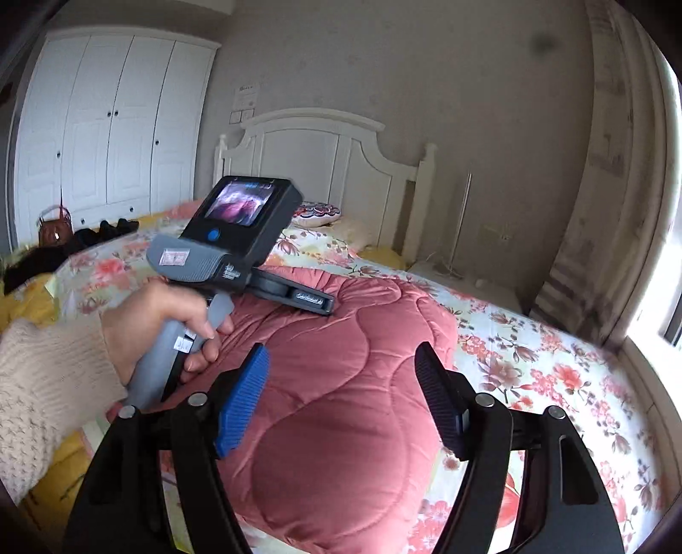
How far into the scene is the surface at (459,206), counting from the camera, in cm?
101.8 cm
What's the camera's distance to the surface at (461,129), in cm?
90.1 cm
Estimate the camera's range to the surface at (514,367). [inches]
11.9 in
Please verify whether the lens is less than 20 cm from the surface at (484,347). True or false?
false
